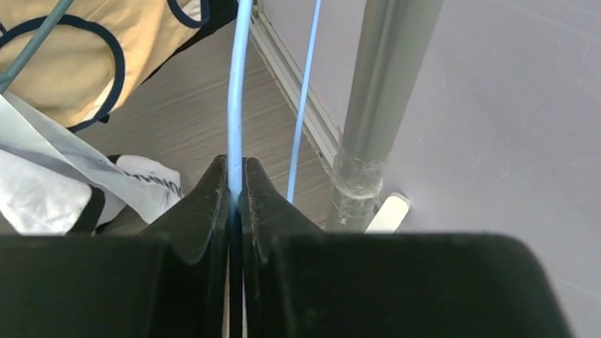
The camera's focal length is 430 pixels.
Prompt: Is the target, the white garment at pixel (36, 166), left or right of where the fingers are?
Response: Looks like left.

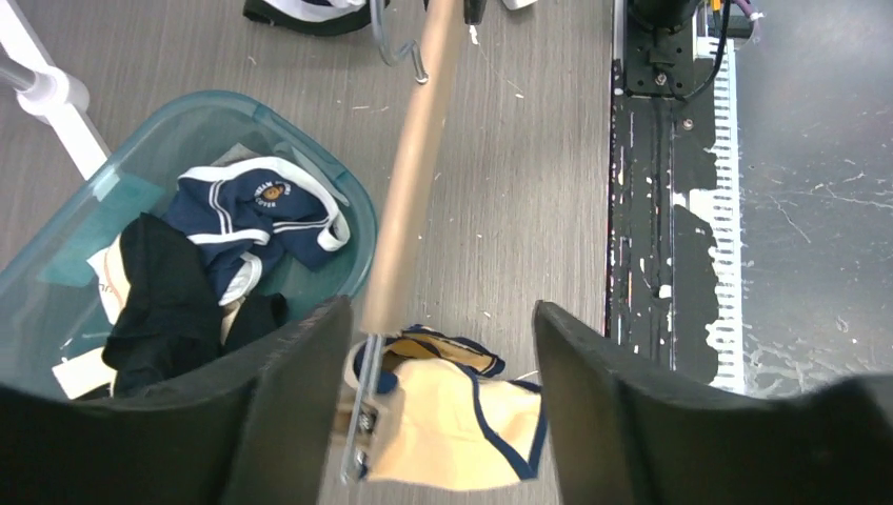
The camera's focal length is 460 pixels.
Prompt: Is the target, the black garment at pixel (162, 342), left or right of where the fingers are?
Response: Looks like left.

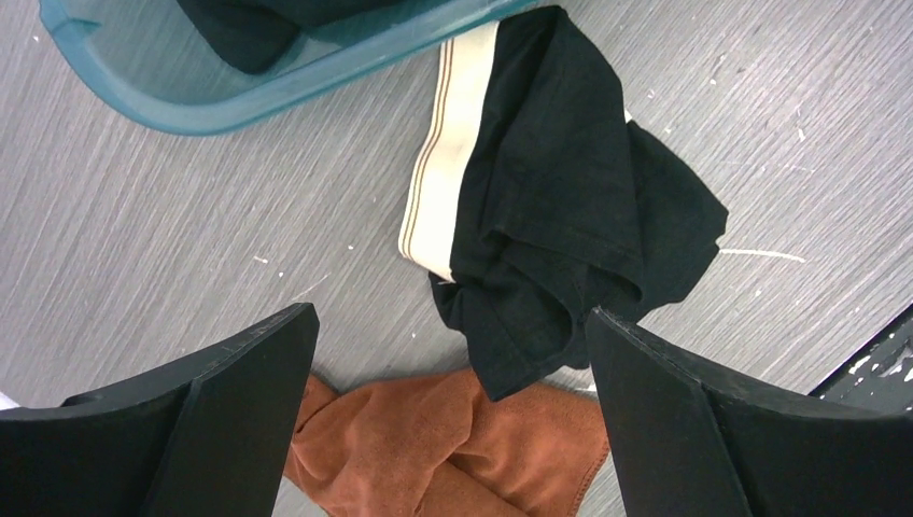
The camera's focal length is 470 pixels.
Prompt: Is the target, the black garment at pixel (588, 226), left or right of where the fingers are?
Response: Looks like right.

